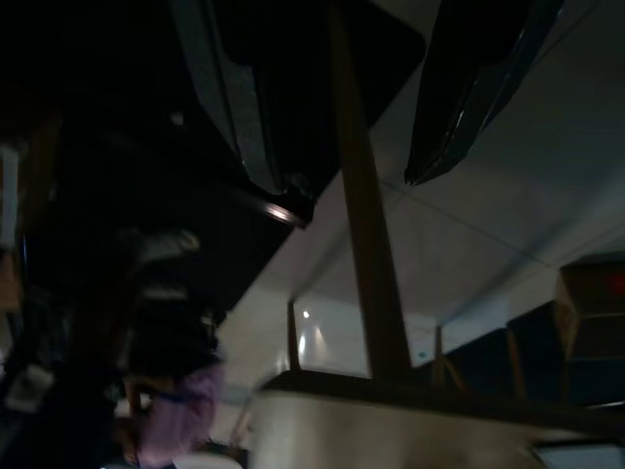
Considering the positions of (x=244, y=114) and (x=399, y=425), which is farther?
(x=399, y=425)

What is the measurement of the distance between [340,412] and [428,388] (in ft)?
0.21

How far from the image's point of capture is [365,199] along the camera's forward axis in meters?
0.54

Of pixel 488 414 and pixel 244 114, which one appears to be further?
pixel 488 414

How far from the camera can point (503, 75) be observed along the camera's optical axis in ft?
0.23

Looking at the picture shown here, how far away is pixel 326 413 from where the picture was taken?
0.28 meters

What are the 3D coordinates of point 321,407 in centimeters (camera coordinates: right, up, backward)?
(0.7, -11.8, -27.4)

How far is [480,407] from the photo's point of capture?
0.882 feet

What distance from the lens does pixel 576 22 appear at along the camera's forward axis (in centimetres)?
76.8

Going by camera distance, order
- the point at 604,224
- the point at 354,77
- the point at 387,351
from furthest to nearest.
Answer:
the point at 604,224
the point at 354,77
the point at 387,351

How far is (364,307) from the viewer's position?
48.2cm

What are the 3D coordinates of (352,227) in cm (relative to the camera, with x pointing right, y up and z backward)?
(5.7, 2.0, -55.6)

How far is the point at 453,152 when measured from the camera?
89 mm

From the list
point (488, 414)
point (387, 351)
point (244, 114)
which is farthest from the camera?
point (387, 351)

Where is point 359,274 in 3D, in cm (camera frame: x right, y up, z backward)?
(6.3, -4.3, -51.2)

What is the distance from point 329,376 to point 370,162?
378mm

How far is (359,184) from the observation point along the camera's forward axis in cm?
55.7

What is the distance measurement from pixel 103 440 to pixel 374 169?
3.083 ft

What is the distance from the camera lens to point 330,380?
0.28 meters

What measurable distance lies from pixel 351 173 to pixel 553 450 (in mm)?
418

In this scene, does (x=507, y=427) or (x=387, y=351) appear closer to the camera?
(x=507, y=427)

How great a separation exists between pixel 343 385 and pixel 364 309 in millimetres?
213

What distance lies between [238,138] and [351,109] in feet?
2.00
